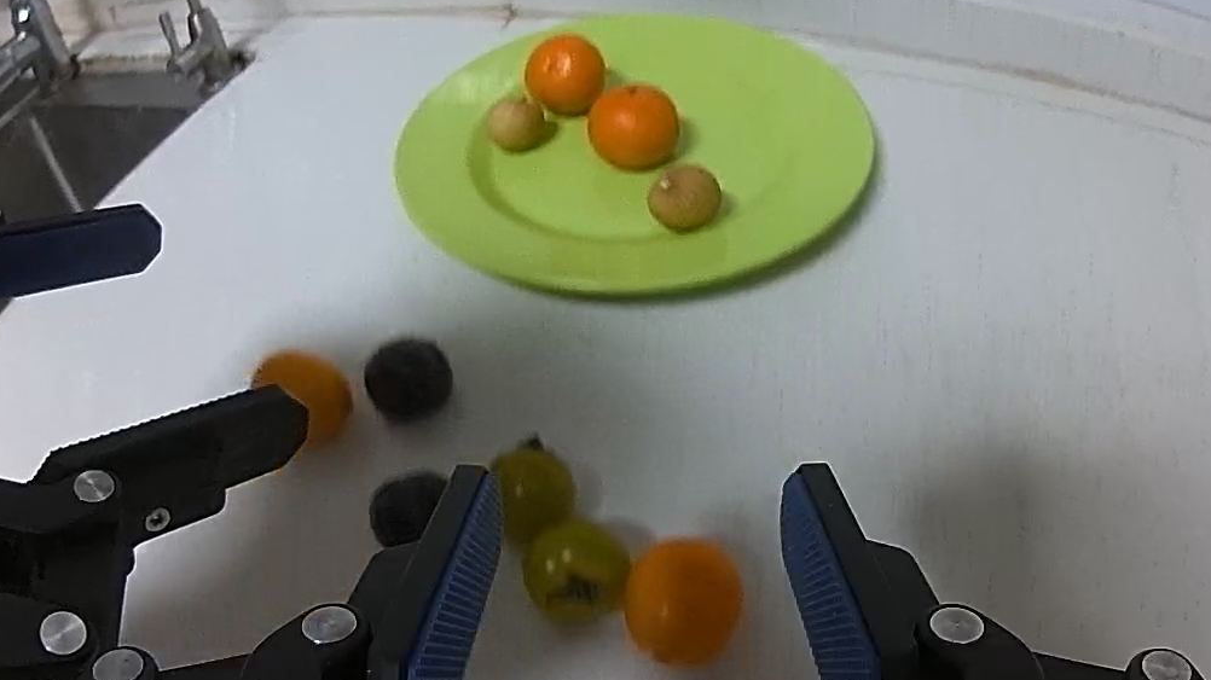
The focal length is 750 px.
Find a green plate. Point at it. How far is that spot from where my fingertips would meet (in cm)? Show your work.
Where the fingertips would meet: pixel (647, 487), depth ≈ 12.9 cm
Green plate: pixel (776, 152), depth ≈ 32.7 cm
Forward = object depth − fingertip depth = 32.7 − 12.9 = 19.8 cm
Right of the fingertips ≈ 6.0 cm
Down from the fingertips ≈ -9.5 cm
Distance = √(forward² + right² + down²) = √(19.8² + 6.0² + (-9.5)²) = 22.8 cm
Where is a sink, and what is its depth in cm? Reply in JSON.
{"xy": [15, 140], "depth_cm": 51.8}
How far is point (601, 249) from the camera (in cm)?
28.5
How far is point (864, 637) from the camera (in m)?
0.07
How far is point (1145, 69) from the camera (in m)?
0.35
